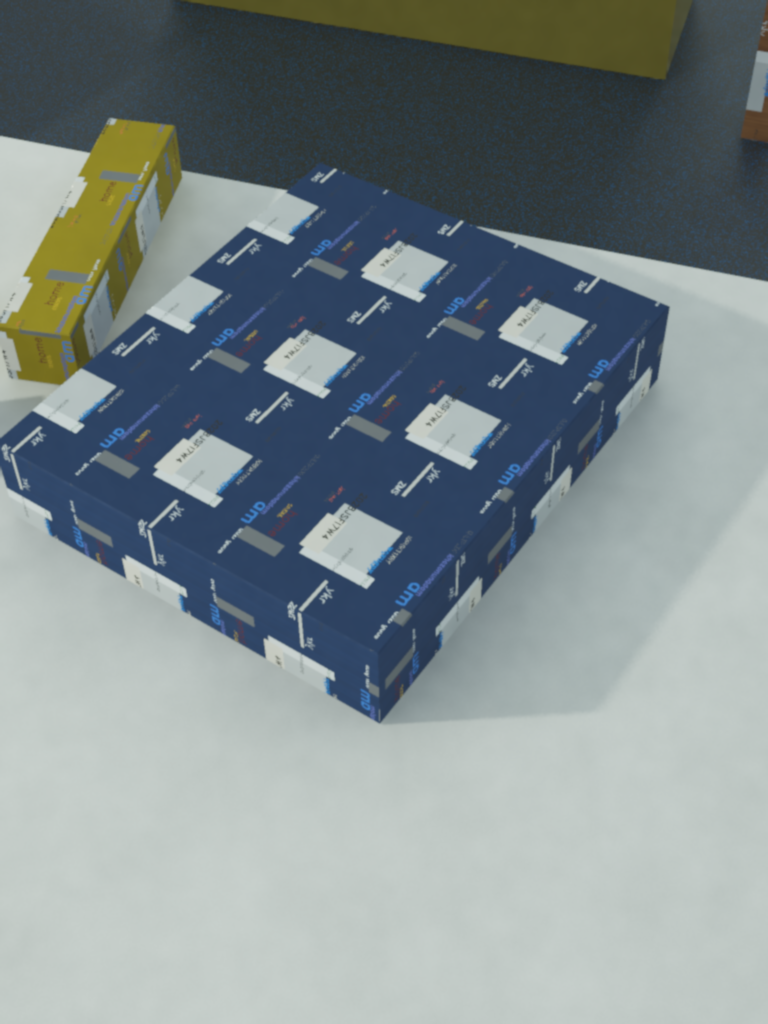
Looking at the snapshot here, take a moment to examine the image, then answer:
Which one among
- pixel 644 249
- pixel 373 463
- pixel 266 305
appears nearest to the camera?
pixel 373 463

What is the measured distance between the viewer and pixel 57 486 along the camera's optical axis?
0.726 metres

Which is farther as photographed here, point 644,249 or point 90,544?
point 644,249

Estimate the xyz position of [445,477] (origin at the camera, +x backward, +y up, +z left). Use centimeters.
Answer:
(-71.7, 1.6, -2.9)

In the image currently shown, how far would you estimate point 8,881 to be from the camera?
0.643 meters

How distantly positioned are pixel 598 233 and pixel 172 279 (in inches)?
55.63

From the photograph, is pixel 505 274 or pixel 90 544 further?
pixel 505 274

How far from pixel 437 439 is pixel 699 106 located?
1.851 metres

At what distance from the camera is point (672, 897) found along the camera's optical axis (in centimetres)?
63.4

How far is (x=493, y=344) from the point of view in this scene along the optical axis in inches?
30.58

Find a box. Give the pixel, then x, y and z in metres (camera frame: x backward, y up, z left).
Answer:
(91,253), at (-0.850, 0.144, 0.163)

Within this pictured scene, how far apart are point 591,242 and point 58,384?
1.479 m

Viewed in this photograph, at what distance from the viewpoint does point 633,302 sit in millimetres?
796

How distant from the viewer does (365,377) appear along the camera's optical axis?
762 millimetres

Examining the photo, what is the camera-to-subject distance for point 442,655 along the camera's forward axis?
716 millimetres

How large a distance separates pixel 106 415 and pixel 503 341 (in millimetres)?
203

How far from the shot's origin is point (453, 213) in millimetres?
2248

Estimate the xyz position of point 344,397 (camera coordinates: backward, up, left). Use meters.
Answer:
(-0.753, 0.056, 0.019)
